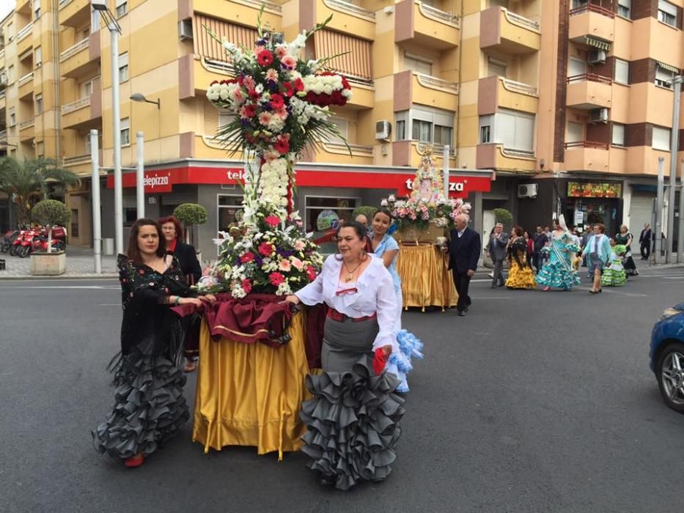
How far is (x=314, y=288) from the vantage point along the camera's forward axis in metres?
4.05

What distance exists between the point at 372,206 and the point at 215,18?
10158 millimetres

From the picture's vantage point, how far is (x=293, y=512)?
338 cm

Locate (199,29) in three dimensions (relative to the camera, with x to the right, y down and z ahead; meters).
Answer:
(-5.48, -8.74, 21.78)

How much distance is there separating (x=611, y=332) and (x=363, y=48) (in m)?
20.1

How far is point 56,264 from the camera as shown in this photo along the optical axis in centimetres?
1697

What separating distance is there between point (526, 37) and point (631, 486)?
2637 centimetres

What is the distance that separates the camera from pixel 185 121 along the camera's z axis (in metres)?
22.3

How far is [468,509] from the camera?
3424 mm

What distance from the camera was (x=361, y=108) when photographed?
2595cm

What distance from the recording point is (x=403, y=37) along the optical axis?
24.6 m

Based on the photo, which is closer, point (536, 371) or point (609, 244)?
point (536, 371)

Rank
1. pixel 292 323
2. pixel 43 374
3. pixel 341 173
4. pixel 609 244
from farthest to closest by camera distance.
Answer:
pixel 341 173
pixel 609 244
pixel 43 374
pixel 292 323

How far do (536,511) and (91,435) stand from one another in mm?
3199

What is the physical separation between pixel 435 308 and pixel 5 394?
7.44 m

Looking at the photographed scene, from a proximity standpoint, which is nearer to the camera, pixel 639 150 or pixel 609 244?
pixel 609 244

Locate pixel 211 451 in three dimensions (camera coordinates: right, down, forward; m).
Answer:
(-0.97, 1.45, 4.21)

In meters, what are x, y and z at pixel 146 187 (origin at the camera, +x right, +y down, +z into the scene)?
(-8.19, -2.91, 23.75)

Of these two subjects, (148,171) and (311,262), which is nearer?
(311,262)

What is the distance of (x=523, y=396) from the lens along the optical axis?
5.55 metres

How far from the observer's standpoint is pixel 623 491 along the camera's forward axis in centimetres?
364

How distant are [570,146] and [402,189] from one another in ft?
31.0

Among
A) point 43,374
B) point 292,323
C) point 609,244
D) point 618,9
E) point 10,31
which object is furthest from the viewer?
point 10,31
